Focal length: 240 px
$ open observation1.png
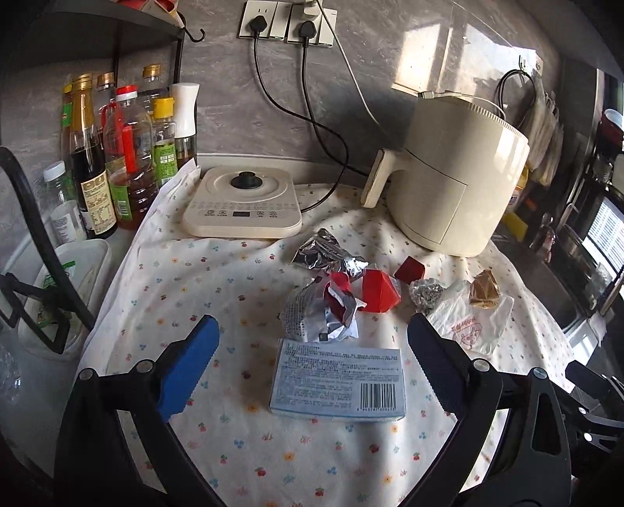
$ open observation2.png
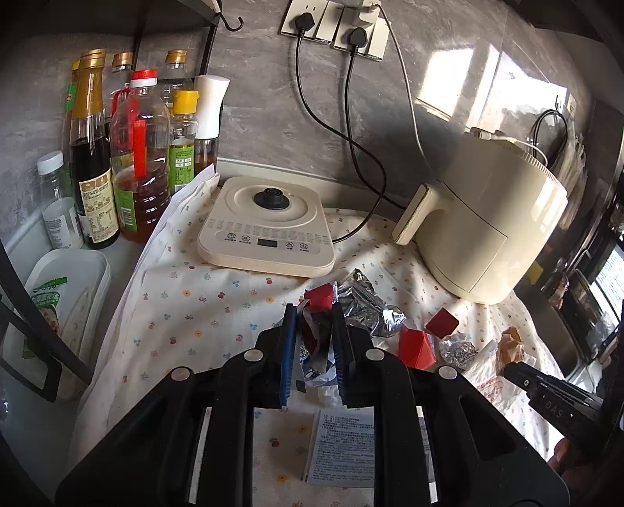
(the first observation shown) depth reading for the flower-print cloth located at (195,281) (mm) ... 245
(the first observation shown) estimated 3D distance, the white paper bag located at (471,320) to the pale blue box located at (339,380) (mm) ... 184
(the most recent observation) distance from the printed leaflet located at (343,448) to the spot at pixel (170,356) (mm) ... 159
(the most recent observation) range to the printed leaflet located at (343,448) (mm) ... 126
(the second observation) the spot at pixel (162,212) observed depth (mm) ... 268
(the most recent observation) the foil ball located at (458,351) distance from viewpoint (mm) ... 213
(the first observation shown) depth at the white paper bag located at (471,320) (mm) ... 231
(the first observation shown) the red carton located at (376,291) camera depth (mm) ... 246
